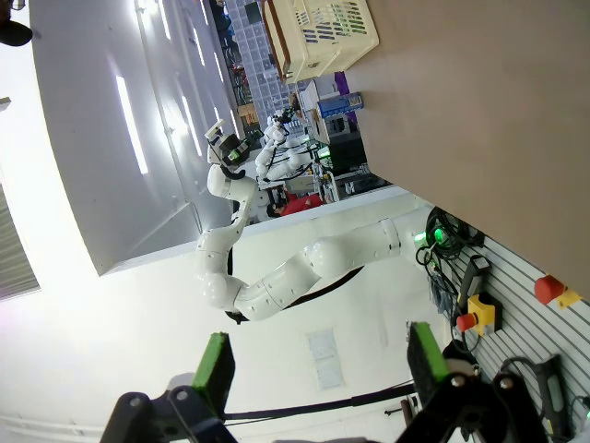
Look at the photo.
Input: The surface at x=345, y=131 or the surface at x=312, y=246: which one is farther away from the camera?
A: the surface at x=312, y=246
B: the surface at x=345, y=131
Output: B
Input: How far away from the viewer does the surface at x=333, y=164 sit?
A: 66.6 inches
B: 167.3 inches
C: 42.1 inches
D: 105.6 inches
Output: D
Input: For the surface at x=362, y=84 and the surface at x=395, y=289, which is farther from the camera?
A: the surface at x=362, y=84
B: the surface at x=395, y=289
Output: B
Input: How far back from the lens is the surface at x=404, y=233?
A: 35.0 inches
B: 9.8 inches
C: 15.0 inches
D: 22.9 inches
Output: A
